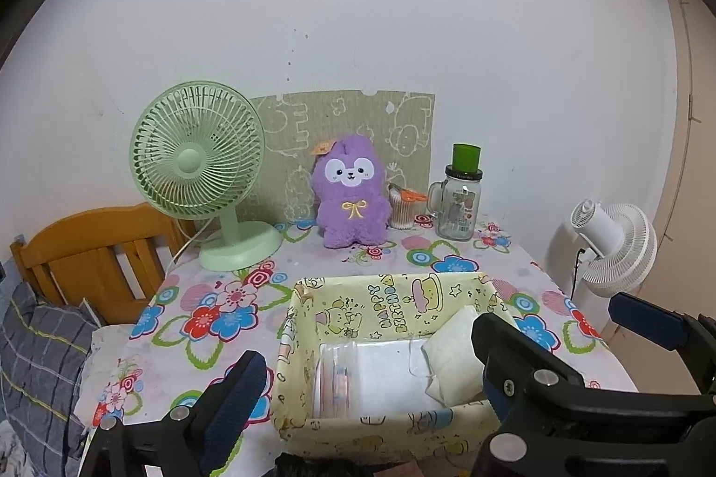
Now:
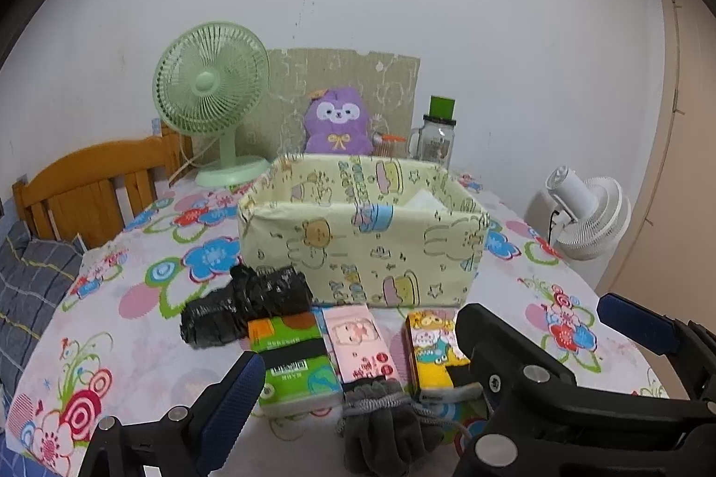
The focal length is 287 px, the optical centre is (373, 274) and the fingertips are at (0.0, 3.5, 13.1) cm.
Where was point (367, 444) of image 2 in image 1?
out of view
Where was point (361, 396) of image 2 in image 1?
out of view
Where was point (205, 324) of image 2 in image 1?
out of view
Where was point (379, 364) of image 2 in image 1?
out of view
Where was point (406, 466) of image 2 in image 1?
out of view
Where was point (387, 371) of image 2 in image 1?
out of view
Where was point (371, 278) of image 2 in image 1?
[423, 449]
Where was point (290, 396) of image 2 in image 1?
out of view
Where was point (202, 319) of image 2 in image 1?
out of view
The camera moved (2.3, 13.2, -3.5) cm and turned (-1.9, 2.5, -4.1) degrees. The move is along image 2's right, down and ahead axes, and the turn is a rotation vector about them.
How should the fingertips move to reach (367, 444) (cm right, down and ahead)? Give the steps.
Match in image 1: out of view, so can't triangulate
Depth ≈ 13.2 cm
Right of the camera ≈ -0.3 cm
Down from the camera ≈ 8.9 cm
From the fingertips = (right, down, depth) − fingertips = (-0.3, 8.9, 13.2) − (0.0, 3.5, 13.1) = (-0.3, 5.4, 0.1) cm
If I closed now, would that point be between the fingertips? no
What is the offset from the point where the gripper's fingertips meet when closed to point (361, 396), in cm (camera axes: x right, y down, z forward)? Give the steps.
Match in image 1: out of view, so can't triangulate
Depth ≈ 15.0 cm
Right of the camera ≈ -0.6 cm
Down from the camera ≈ 6.8 cm
From the fingertips = (right, down, depth) − fingertips = (-0.6, 6.8, 15.0) − (0.0, 3.5, 13.1) = (-0.6, 3.3, 1.9) cm
If I closed now, would that point be between the fingertips? no
